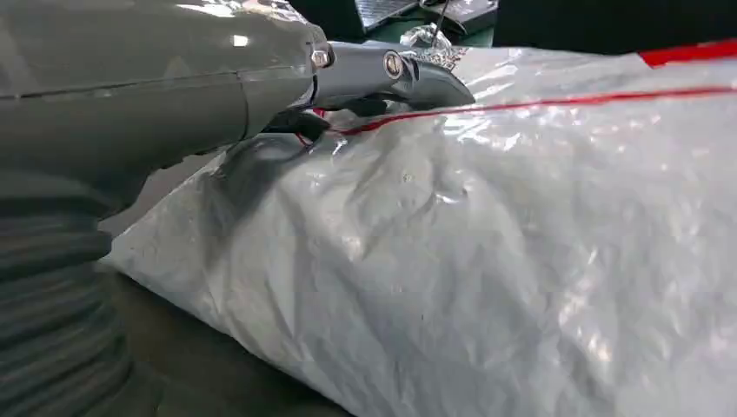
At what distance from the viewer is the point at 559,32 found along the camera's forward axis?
0.830 feet
